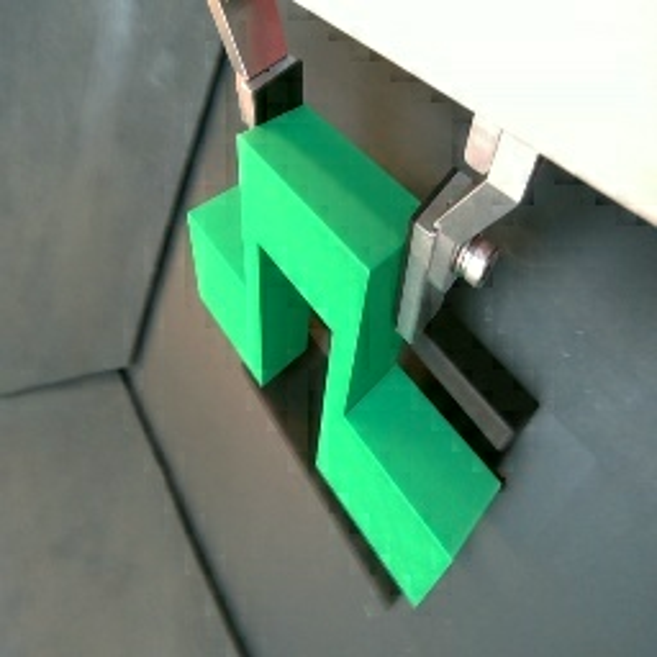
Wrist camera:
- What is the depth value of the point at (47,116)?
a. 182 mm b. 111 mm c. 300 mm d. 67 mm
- c
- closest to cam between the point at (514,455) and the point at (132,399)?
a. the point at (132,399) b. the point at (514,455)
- b
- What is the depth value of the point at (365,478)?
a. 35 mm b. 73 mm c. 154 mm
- c
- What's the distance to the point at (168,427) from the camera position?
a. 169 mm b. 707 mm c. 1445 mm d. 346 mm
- d
